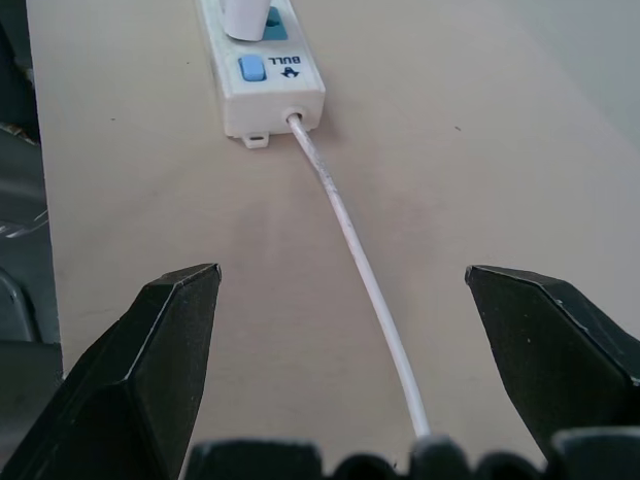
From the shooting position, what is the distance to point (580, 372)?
6.6 cm

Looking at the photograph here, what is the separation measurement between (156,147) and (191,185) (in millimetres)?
34

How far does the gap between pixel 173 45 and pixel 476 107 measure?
23.5 cm

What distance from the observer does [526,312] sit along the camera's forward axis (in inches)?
3.14

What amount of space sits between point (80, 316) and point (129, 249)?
39 mm

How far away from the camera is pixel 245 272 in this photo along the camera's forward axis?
215 millimetres

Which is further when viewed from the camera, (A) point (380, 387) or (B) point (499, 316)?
(A) point (380, 387)

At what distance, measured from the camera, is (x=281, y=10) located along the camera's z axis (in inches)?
10.29

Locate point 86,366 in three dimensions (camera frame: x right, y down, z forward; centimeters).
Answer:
(-3.5, 1.9, 6.0)

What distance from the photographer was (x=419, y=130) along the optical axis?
0.980 ft

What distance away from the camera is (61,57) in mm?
255

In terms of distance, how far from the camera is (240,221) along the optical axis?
0.228 m

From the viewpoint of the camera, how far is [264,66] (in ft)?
0.769

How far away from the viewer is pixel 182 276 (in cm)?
8.4

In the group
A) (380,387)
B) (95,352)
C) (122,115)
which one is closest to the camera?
(95,352)

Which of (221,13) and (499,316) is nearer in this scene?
(499,316)

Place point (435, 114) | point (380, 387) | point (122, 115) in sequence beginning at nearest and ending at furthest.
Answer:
point (380, 387)
point (122, 115)
point (435, 114)

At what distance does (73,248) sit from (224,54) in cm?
13.7

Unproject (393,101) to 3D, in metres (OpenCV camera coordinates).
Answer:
(0.055, -0.105, 0.307)

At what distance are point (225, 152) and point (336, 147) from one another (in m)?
0.073

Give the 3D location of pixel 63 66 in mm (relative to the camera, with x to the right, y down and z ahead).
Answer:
(-164, -111, 253)

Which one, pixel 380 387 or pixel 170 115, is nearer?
pixel 380 387

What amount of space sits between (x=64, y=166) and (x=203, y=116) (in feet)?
0.280
